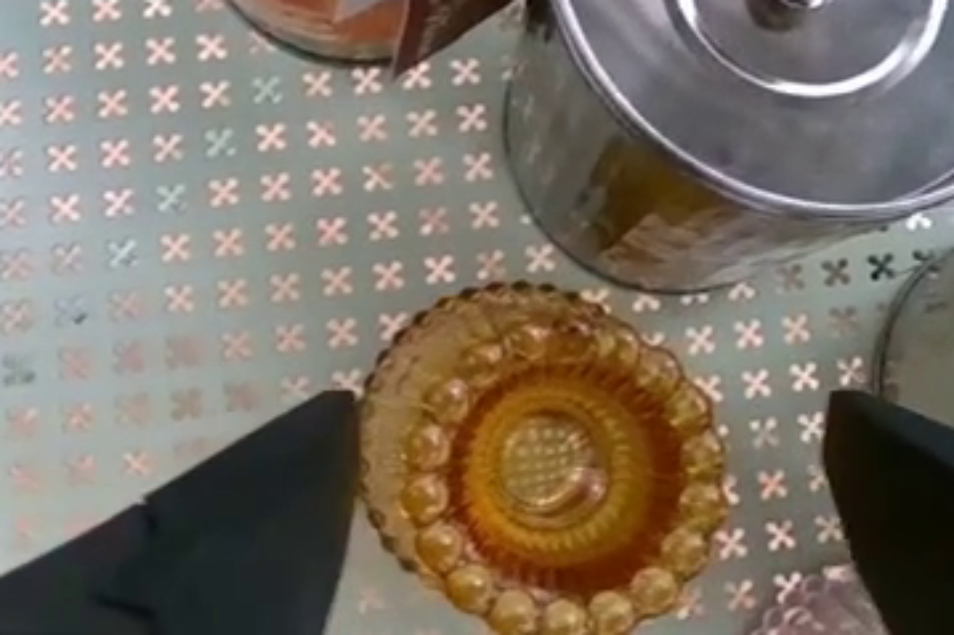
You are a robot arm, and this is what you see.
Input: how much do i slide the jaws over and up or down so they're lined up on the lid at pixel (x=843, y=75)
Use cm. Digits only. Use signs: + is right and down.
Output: [+3.1, -4.0]
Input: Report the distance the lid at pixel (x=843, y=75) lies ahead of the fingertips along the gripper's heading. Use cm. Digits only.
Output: 2.2
